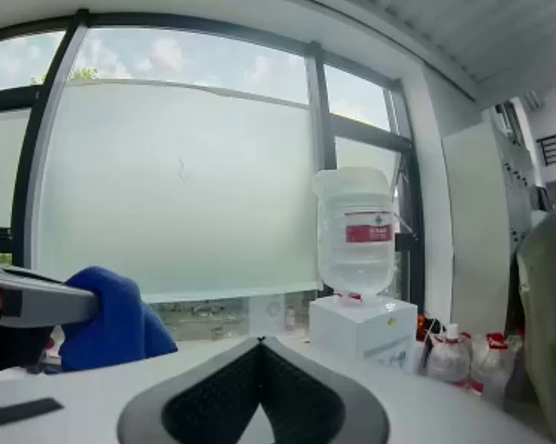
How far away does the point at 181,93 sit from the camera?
1.139 metres

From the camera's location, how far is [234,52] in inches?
50.96

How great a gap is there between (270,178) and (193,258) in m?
0.625

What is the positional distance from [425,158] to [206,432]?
6.666 feet

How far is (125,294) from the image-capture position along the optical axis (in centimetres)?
15.6

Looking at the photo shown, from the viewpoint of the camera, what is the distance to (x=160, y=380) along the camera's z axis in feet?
0.201

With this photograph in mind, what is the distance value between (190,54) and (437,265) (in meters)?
2.252

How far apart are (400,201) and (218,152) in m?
1.510

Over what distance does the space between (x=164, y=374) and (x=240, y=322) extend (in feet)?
4.240

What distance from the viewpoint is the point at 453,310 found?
1314 mm

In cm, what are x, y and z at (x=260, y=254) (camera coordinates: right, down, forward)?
(-9.9, 17.8, 123.7)

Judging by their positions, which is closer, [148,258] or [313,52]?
[148,258]

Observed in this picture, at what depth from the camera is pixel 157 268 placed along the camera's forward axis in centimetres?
102.9

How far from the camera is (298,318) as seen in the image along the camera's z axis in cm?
137.1

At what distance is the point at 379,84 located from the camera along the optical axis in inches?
68.58

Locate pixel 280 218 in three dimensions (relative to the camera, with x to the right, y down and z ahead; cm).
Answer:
(1.7, -2.2, 130.3)

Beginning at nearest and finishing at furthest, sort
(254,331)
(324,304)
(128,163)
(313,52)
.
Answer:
(324,304)
(128,163)
(254,331)
(313,52)

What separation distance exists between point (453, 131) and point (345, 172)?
1.648 meters

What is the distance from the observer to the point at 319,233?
801 millimetres

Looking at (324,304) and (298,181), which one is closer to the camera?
(324,304)

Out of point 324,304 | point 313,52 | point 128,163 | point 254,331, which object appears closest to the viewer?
point 324,304

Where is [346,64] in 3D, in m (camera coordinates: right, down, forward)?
(0.567, -1.281, 1.601)

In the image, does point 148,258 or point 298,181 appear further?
point 298,181
